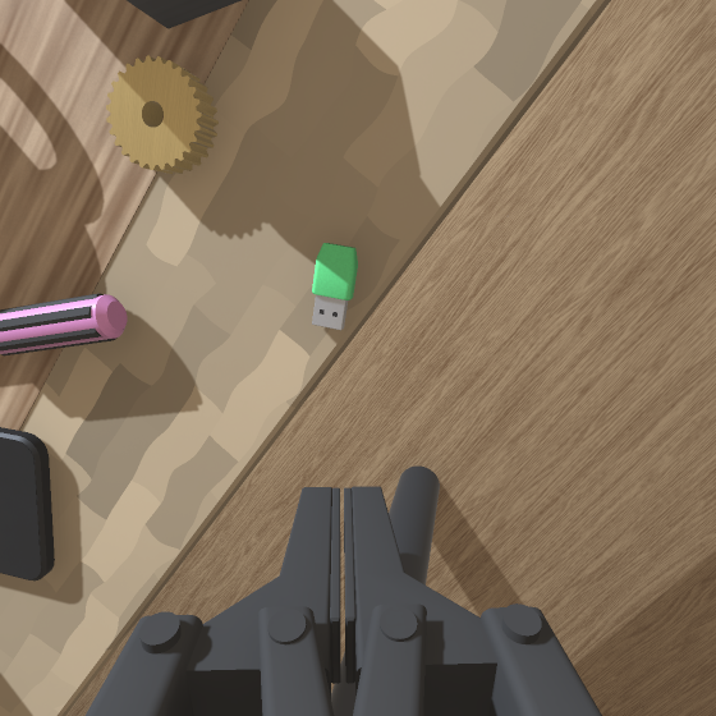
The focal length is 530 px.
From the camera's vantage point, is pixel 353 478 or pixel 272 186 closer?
pixel 272 186

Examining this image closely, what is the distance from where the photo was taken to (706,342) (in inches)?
38.28

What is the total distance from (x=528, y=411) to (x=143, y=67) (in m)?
1.00

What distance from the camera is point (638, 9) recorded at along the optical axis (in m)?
0.89

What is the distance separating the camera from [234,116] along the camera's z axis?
198mm

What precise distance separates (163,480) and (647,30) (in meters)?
1.06

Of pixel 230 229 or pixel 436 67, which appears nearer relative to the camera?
pixel 436 67

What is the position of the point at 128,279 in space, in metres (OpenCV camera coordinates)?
(-0.097, -0.033, 0.223)

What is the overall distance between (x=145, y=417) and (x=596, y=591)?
117.2cm

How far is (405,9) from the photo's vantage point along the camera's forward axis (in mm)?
178

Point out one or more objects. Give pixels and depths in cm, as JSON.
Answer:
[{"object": "gear", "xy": [145, 114], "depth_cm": 19.4}, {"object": "screwdriver", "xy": [62, 324], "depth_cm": 21.2}, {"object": "plug", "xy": [334, 284], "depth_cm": 19.6}]

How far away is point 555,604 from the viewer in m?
1.15

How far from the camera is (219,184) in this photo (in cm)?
20.5

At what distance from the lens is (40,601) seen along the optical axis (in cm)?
27.4

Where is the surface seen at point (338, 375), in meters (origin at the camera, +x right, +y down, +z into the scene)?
(-0.043, 0.038, 1.141)

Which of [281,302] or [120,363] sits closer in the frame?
[281,302]

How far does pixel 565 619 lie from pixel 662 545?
0.27 metres

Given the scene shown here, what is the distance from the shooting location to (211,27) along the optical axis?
19.3 centimetres
